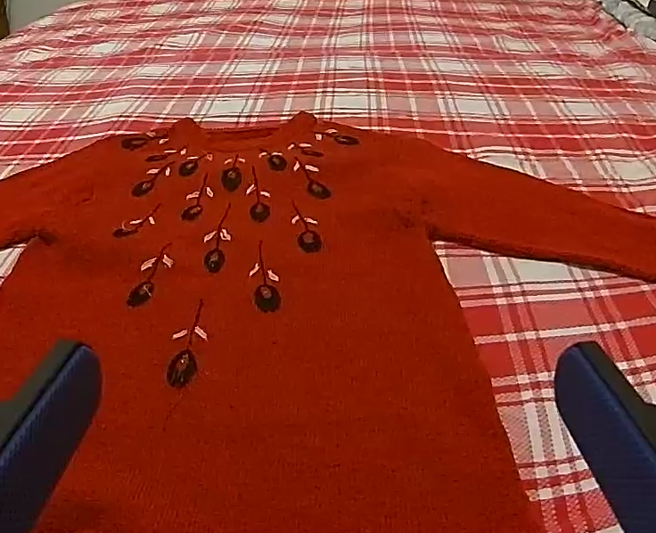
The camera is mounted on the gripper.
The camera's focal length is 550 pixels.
- the point at (x=397, y=322) distance to camera: 15 inches
- viewer distance to the point at (x=141, y=0): 50 inches
- the point at (x=519, y=442) or the point at (x=36, y=64) nearer camera: The point at (x=519, y=442)
